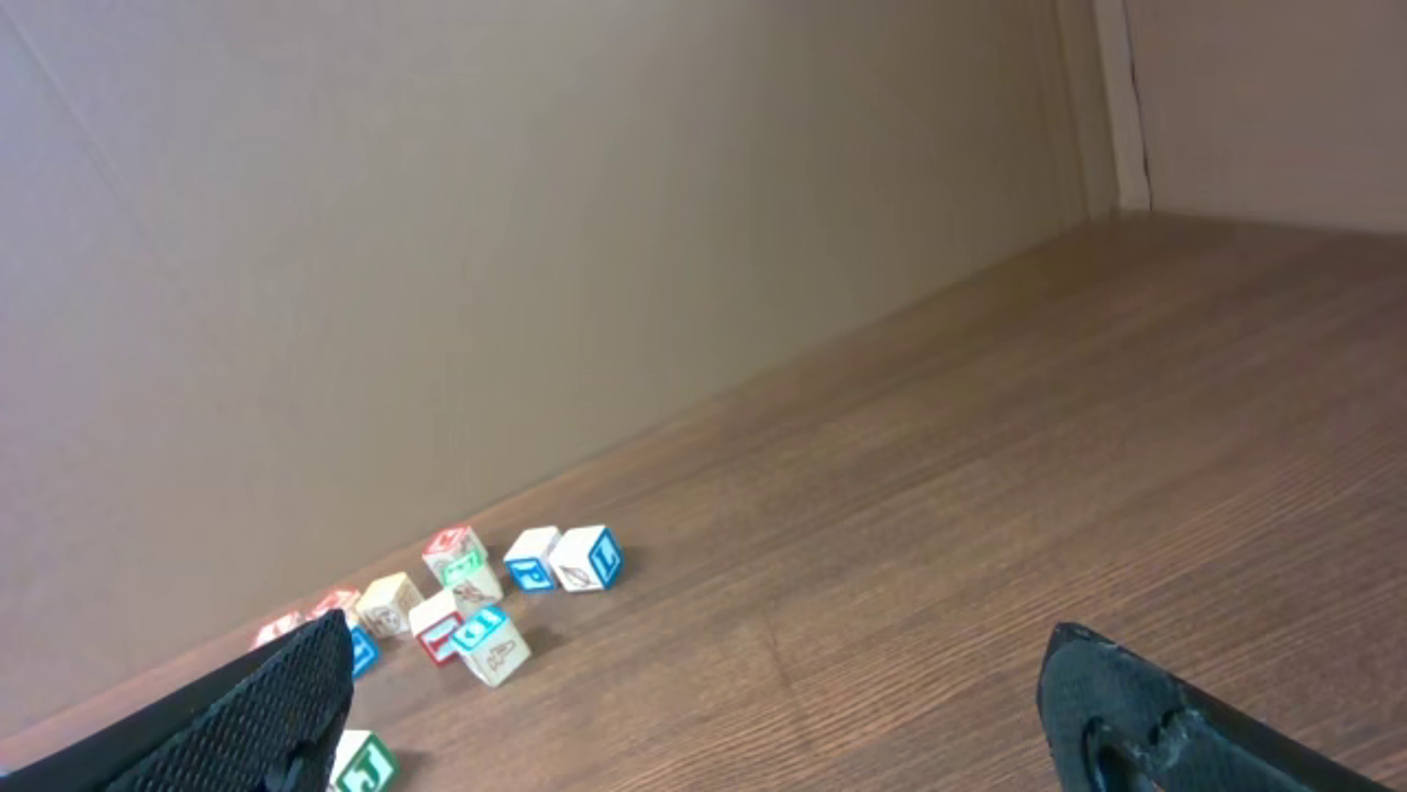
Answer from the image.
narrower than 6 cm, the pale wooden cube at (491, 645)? Yep
